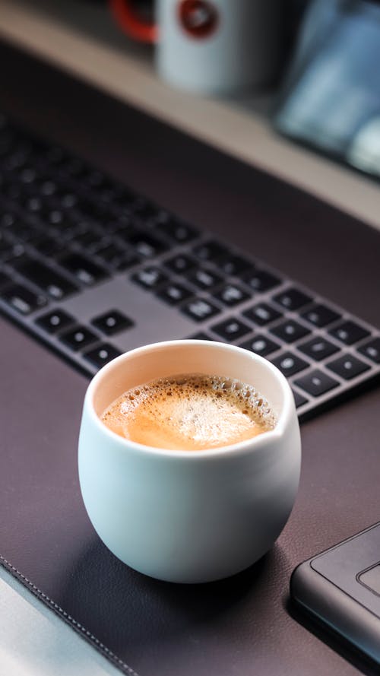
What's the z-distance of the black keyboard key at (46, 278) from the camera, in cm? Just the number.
80.3
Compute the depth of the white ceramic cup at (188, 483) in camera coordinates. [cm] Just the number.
55.7
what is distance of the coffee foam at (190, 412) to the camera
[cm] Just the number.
60.8
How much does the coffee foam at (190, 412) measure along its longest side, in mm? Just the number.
67
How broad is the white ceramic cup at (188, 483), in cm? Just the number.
8.2
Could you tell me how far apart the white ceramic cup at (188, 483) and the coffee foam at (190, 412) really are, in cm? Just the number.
5.5
